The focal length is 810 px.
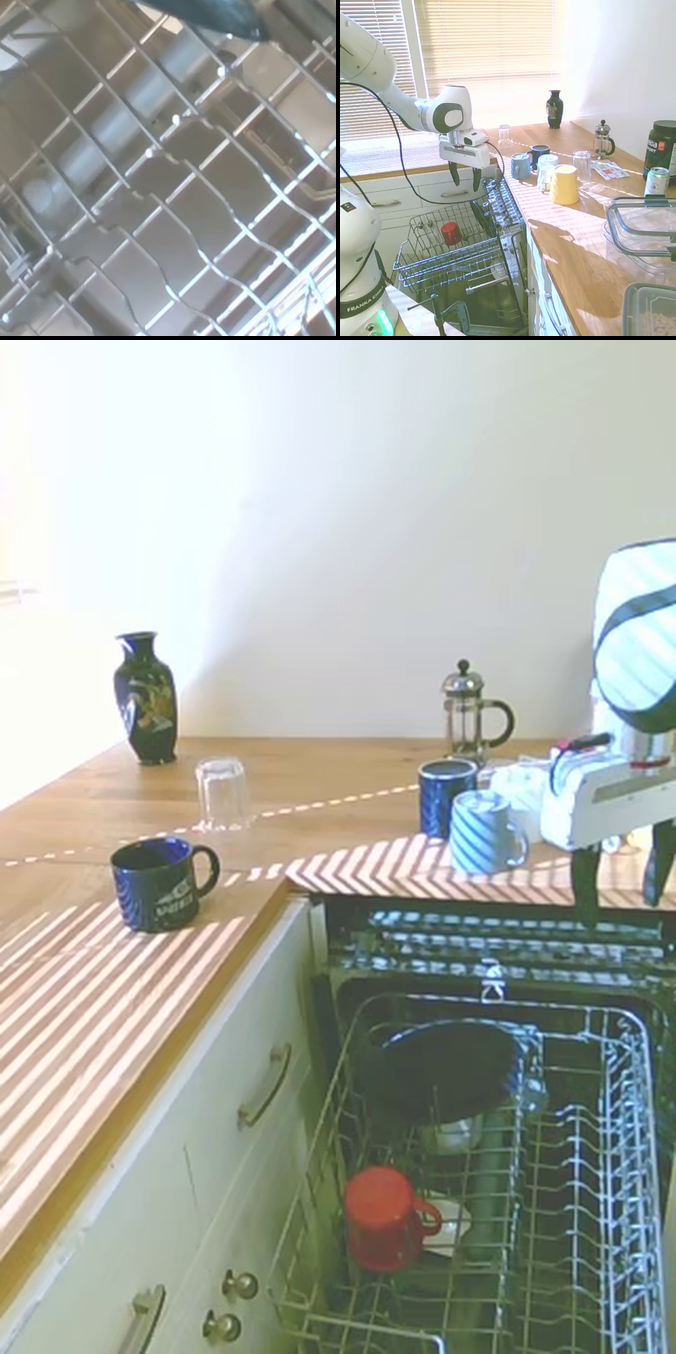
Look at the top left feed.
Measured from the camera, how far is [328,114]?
553 mm

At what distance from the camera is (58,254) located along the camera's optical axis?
0.581 m

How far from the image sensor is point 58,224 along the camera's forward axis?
1.936ft

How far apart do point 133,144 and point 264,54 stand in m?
0.113

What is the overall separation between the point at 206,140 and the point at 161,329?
13.9 cm

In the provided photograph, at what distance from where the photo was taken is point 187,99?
1.821 ft

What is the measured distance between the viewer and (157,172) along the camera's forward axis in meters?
0.582

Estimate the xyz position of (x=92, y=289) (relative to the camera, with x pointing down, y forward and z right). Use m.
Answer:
(0.087, 0.594, -0.054)

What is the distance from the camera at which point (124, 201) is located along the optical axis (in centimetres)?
58.7

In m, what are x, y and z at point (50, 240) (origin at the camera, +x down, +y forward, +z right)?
(0.051, 0.581, -0.082)

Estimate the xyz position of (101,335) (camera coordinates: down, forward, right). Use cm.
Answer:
(11.9, 59.4, -4.7)

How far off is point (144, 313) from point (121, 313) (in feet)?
0.055

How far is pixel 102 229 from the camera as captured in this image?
0.584m

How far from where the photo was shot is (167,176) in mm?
583

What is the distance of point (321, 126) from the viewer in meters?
0.553

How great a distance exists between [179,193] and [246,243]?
5.9 centimetres
